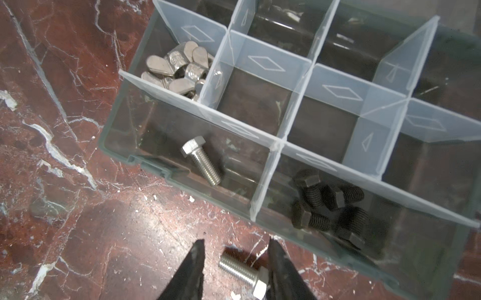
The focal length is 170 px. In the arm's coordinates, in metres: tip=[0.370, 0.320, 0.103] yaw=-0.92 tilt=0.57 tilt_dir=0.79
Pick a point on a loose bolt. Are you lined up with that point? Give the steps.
Loose bolt: at (240, 271)
Going straight down, the gripper lands at: (240, 209)
Error right in the picture: about 0.000 m
Error up in the picture: about -0.054 m
Picture right, in the arm's axes = (cos(yaw), sin(yaw)) = (cos(-0.92), sin(-0.92)) = (0.606, -0.796)
Picture up, in the arm's axes = (-sin(yaw), cos(yaw)) = (0.796, 0.606)
Move = error right * picture right + error up * picture up = 0.000 * (0.606, -0.796) + (-0.054) * (0.796, 0.606) = (-0.043, -0.033) m
Target = tip + move = (0.370, 0.320) + (-0.043, -0.033) = (0.327, 0.287) m
Distance to move = sqrt((-0.043)^2 + (-0.033)^2) = 0.054 m
Lined up (within 0.02 m)? 0.054 >= 0.02, so no
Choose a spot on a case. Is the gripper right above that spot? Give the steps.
Case: at (145, 162)
Going straight down, the gripper lands at: (240, 209)
Error right in the picture: about -0.078 m
Error up in the picture: about 0.047 m
Picture right, in the arm's axes = (cos(yaw), sin(yaw)) = (cos(-0.92), sin(-0.92)) = (0.606, -0.796)
Picture up, in the arm's axes = (-sin(yaw), cos(yaw)) = (0.796, 0.606)
Move = error right * picture right + error up * picture up = -0.078 * (0.606, -0.796) + 0.047 * (0.796, 0.606) = (-0.010, 0.091) m
Target = tip + move = (0.370, 0.320) + (-0.010, 0.091) = (0.360, 0.411) m
Distance to move = sqrt((-0.010)^2 + 0.091^2) = 0.092 m
Lined up (within 0.02 m)? 0.092 >= 0.02, so no
